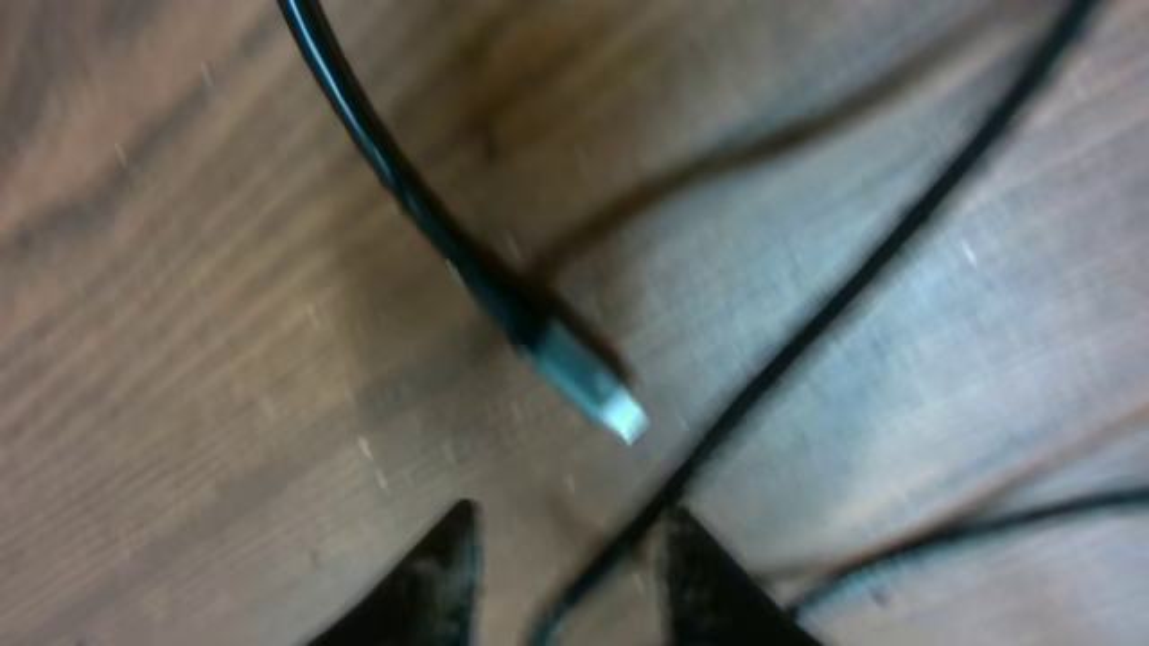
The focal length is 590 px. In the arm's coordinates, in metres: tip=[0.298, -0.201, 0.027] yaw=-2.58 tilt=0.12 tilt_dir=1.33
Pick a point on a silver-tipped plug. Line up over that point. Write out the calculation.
Silver-tipped plug: at (584, 377)
Where the gripper would land: (585, 404)
Gap right in the picture ≈ 0.000 m
Gap up in the picture ≈ 0.007 m
Picture right, in the arm's axes = (cos(yaw), sin(yaw)) = (cos(-2.58), sin(-2.58)) = (-0.846, -0.533)
Picture up, in the arm's axes = (-sin(yaw), cos(yaw)) = (0.533, -0.846)
Move = gap right × picture right + gap up × picture up = 0.000 × (-0.846, -0.533) + 0.007 × (0.533, -0.846) = (0.004, -0.006) m
Goal = tip + move = (0.298, -0.201) + (0.004, -0.006) = (0.302, -0.207) m
Length of the move = √(0.004² + (-0.006)²) = 0.007 m
Lined up before the move (within 0.02 m)? 0.007 < 0.02, so yes
